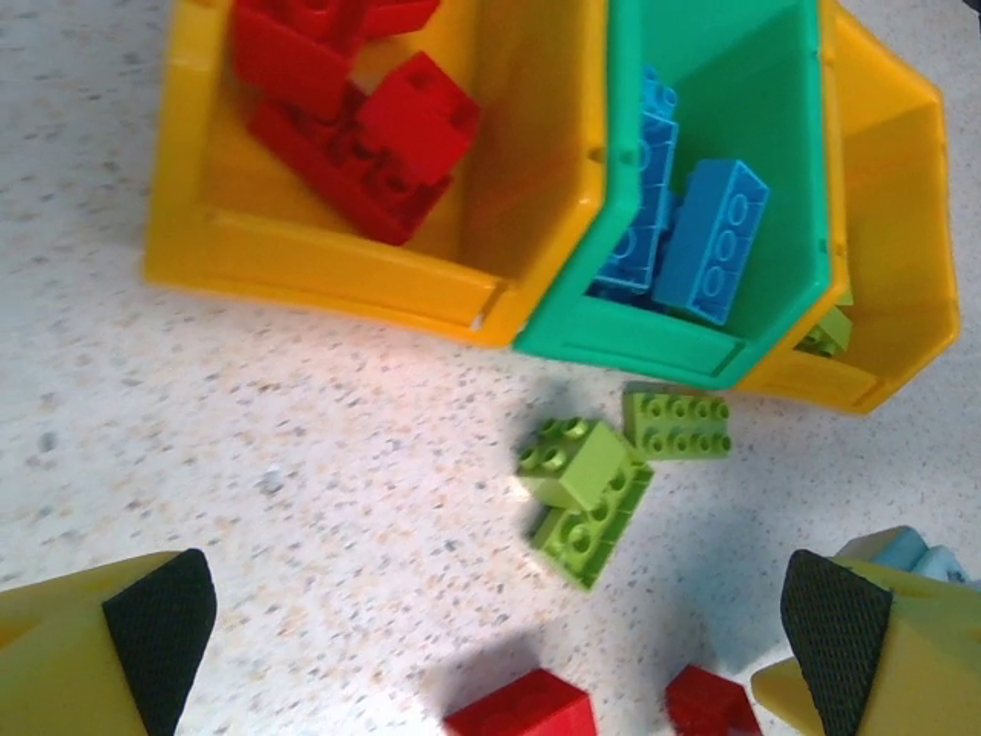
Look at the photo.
1. For this frame, decide whether the end effector is aligned with the green bin at [613, 338] to within 0.02 meters. Return a boolean.
False
2. How far past the fingertips, in the pointing direction, is the green bin at [613, 338]? Round it.
0.14 meters
